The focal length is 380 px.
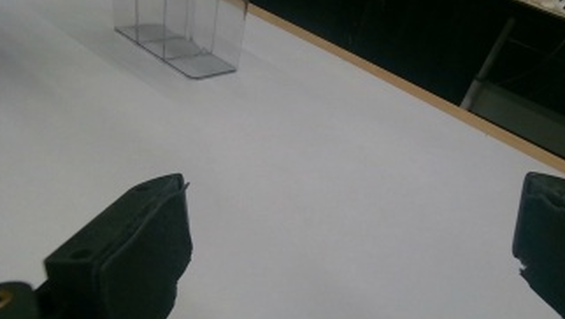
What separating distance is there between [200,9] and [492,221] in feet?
0.960

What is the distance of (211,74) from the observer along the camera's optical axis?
1.226 feet

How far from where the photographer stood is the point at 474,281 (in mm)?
225

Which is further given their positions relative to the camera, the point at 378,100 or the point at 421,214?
the point at 378,100

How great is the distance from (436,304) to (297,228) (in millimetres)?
90

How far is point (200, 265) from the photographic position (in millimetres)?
196

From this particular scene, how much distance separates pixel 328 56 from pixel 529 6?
814 millimetres

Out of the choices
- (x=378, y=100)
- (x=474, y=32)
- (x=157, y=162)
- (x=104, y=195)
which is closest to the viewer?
(x=104, y=195)

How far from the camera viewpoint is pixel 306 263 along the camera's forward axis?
21.1cm

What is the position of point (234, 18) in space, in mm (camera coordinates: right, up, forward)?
(-43, 128, 353)

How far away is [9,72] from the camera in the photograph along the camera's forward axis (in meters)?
0.301

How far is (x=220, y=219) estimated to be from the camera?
22.4 cm

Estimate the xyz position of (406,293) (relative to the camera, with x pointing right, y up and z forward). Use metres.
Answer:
(0.070, -0.075, 0.207)

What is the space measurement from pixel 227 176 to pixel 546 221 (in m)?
0.204

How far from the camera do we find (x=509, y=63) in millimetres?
1502

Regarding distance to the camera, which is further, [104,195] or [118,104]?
[118,104]

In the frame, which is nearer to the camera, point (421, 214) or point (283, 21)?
point (421, 214)

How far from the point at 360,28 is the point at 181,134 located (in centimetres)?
145.5

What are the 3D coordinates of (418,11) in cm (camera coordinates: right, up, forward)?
(57.6, 62.7, 157.3)

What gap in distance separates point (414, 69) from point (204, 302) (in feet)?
5.590

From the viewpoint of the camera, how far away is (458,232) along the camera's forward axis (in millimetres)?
260

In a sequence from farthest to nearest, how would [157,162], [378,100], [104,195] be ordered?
[378,100] → [157,162] → [104,195]

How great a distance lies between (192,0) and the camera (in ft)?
1.059
